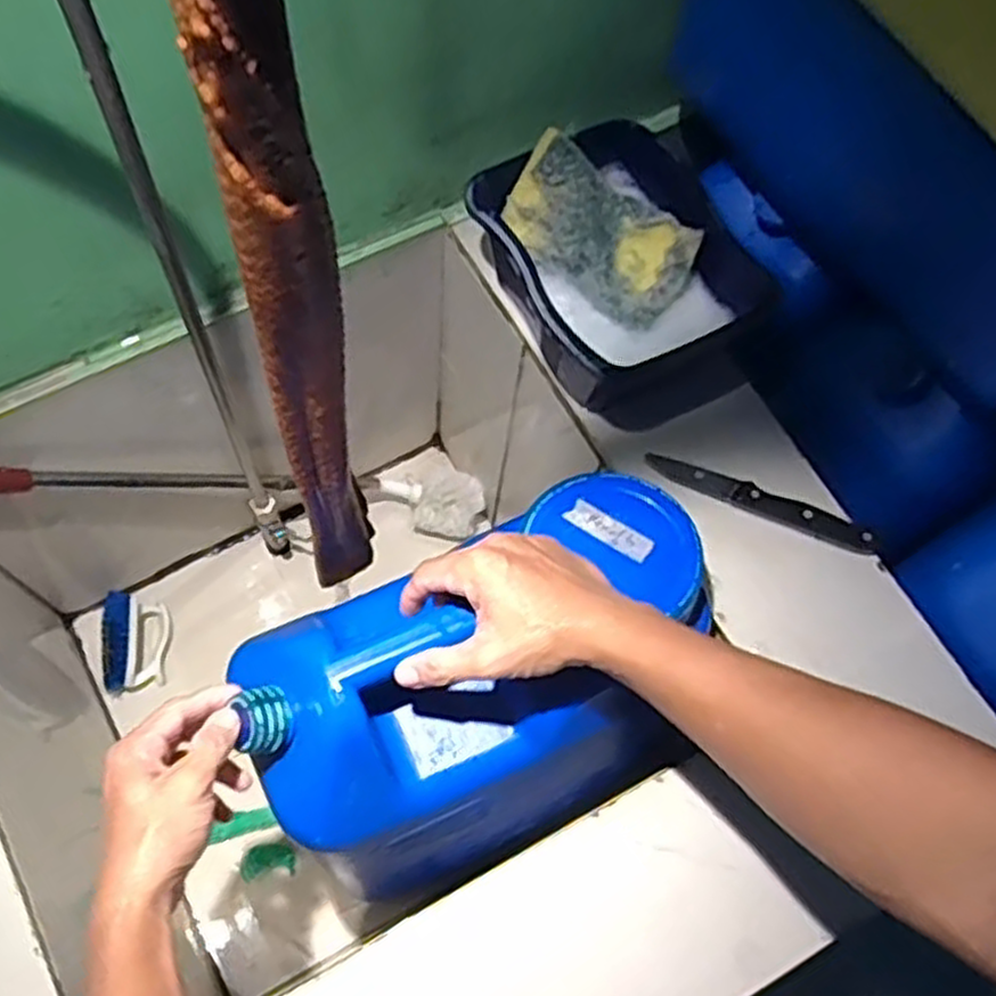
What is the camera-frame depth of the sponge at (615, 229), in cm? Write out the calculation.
Edge pixels: (521, 171), (684, 292)
Real span across the view ≈ 15.1 cm
Apparent span = sqrt((684 - 521)^2 + (292 - 171)^2) = 203 px
Focal length ≈ 850 px
Depth = focal length * real span / apparent span = 850 * 15.1 / 203 = 63.2 cm
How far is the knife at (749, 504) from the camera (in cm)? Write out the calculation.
Edge pixels: (644, 458), (878, 548)
Real span across the view ≈ 18.4 cm
Apparent span = sqrt((878 - 644)^2 + (548 - 458)^2) = 251 px
Depth = focal length * real span / apparent span = 850 * 18.4 / 251 = 62.3 cm
